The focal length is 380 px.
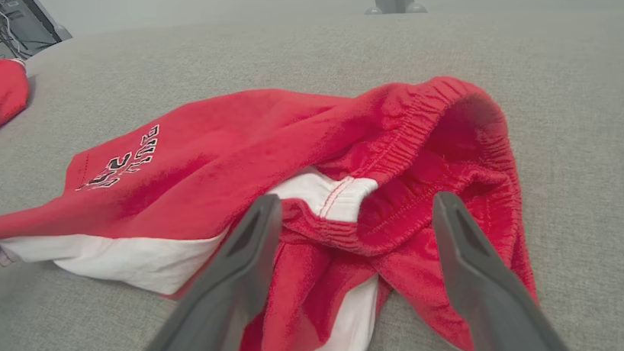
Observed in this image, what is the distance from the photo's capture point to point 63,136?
0.372 metres

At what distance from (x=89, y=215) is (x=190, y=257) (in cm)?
8.0

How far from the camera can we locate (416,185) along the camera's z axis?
0.168 m

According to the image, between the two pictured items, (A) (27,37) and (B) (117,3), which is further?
(A) (27,37)

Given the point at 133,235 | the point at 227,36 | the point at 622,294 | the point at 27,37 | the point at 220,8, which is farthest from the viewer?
the point at 27,37

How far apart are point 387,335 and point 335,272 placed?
0.038 m

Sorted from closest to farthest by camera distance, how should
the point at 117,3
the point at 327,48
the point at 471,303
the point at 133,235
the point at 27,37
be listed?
the point at 471,303, the point at 133,235, the point at 327,48, the point at 117,3, the point at 27,37

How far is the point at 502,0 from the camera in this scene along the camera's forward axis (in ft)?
1.906

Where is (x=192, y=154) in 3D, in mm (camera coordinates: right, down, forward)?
(-65, -11, 214)

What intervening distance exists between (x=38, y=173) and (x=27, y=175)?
0.011 meters

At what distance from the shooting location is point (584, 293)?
6.15 inches

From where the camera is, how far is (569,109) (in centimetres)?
22.6

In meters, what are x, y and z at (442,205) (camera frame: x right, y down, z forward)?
(0.035, 0.008, 0.098)

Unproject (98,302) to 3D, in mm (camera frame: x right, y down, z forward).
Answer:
(-126, 76, 237)

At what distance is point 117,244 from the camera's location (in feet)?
0.708

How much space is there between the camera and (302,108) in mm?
190

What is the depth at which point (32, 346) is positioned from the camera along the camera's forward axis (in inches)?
9.30

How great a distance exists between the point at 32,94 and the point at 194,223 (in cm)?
41.1

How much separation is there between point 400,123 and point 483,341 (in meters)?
0.115

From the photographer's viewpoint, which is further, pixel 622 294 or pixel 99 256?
pixel 99 256

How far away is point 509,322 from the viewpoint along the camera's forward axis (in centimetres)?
6.6

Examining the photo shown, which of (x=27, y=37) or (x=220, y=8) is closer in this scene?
(x=220, y=8)

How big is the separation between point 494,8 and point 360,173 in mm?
583
